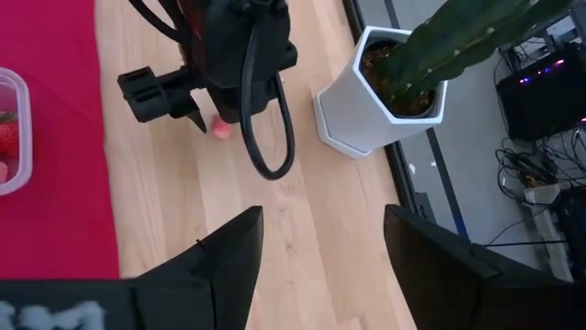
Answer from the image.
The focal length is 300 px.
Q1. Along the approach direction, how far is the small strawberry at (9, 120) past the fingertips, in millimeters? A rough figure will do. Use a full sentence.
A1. In the gripper's forward direction, the gap from the tips to the small strawberry at (9, 120) measures 184 mm.

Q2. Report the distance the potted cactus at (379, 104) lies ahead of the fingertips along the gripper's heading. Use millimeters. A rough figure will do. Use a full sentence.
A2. The potted cactus at (379, 104) lies ahead of the gripper tips, along the gripper axis, by 235 mm.

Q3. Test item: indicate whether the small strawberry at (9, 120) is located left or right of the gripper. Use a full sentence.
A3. To bring the tool in line with the small strawberry at (9, 120), nudge it left.

